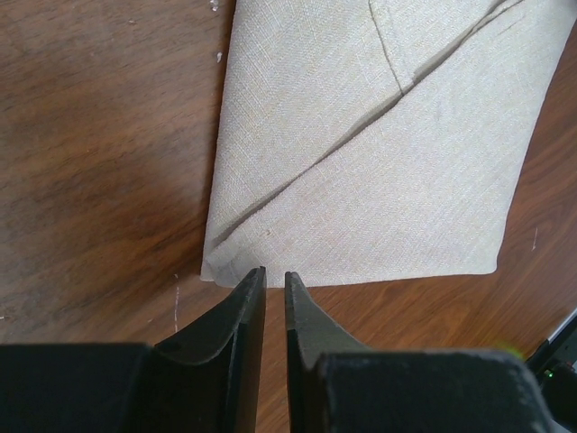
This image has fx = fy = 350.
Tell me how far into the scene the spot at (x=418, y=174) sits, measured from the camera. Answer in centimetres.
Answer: Estimated at 22.5 cm.
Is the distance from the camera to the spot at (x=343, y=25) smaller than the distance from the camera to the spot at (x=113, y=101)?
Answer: no
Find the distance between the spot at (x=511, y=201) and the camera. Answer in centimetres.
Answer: The spot at (x=511, y=201) sits about 29.7 cm away.
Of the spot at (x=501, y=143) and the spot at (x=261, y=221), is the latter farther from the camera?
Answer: no
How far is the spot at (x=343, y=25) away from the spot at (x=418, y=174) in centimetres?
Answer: approx 10.2 cm
